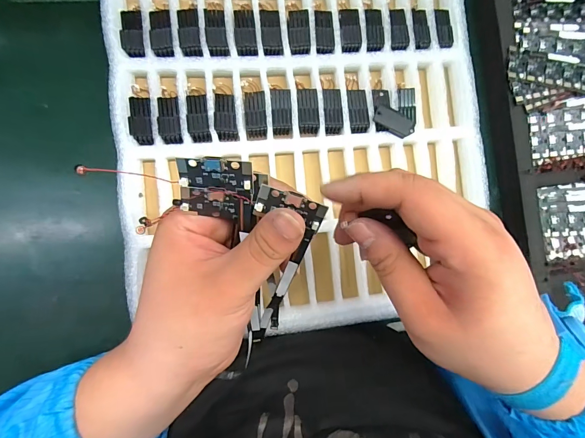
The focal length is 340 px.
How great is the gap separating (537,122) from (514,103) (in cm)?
3.4

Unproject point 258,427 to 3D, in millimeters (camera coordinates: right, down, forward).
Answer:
(-22, 139, 226)

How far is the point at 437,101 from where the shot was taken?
33.7cm

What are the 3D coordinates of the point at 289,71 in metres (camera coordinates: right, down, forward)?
(-0.003, -0.140, 0.317)

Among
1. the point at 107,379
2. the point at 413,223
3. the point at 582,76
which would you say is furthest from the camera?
the point at 582,76

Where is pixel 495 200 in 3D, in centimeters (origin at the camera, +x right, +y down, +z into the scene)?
(24.8, -2.3, 40.9)

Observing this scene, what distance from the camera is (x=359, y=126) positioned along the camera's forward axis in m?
0.32

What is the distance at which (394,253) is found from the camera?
0.18 m

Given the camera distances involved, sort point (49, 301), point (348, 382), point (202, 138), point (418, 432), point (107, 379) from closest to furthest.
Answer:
point (107, 379)
point (418, 432)
point (348, 382)
point (202, 138)
point (49, 301)

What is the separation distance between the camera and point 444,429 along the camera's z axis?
9.38 inches

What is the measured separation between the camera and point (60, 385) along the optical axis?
0.20 metres

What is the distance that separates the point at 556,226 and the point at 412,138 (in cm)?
21.6

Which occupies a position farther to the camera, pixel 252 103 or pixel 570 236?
pixel 570 236

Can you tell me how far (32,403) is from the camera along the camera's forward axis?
19.8cm

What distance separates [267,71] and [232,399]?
0.28 metres

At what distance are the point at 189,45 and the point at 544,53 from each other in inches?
15.10

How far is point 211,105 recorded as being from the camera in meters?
0.30

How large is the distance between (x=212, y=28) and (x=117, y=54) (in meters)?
0.09

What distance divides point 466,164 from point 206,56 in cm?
27.3

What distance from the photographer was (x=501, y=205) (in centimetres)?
40.3

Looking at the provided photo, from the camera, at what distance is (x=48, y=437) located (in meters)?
0.19

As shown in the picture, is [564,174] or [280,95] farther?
[564,174]

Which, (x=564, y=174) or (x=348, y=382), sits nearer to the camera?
(x=348, y=382)
